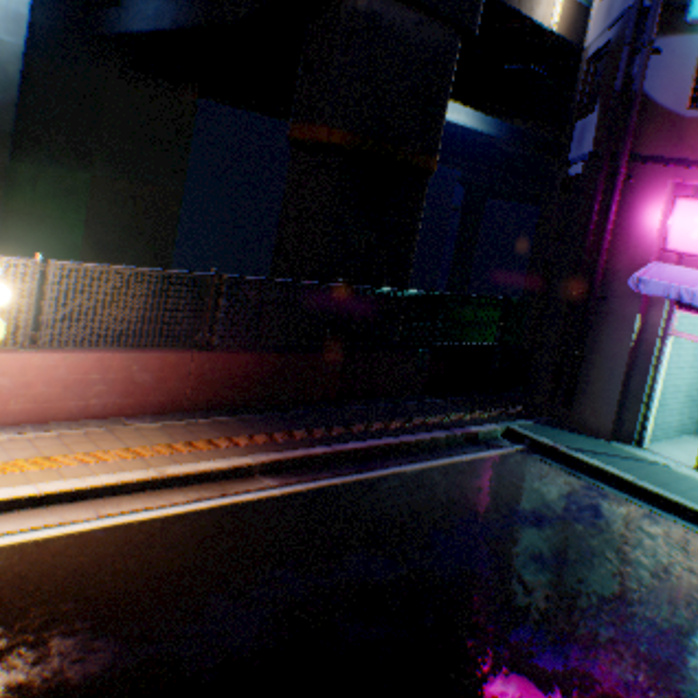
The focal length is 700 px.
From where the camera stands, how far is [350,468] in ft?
35.9

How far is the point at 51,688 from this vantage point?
5843 mm

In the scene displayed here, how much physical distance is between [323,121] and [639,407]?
28.0 ft

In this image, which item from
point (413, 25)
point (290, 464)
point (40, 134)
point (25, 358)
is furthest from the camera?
point (40, 134)

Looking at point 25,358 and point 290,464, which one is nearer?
point 25,358

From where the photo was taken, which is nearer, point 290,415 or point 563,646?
point 563,646

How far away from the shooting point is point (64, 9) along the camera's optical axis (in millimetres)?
20895

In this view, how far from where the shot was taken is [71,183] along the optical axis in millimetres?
22487

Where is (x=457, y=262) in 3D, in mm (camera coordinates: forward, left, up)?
(62976, -10224, 8134)

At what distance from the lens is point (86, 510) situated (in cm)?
855

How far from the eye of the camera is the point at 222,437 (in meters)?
10.8

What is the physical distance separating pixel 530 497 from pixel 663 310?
514 centimetres

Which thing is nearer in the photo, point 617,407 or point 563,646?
point 563,646

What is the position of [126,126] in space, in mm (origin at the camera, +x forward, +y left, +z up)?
(22924, 6906, 7194)

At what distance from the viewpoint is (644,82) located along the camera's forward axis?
13.2 meters

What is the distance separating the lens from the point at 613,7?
47.5 feet

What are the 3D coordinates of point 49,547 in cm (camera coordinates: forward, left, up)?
(772, 292, -194)

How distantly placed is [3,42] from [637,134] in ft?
51.4

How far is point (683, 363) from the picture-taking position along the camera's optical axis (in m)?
14.5

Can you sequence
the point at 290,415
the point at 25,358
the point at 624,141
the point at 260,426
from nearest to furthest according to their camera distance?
the point at 25,358, the point at 260,426, the point at 290,415, the point at 624,141

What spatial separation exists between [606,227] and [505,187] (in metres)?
45.7

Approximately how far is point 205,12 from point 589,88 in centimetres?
941

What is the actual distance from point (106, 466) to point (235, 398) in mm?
3045
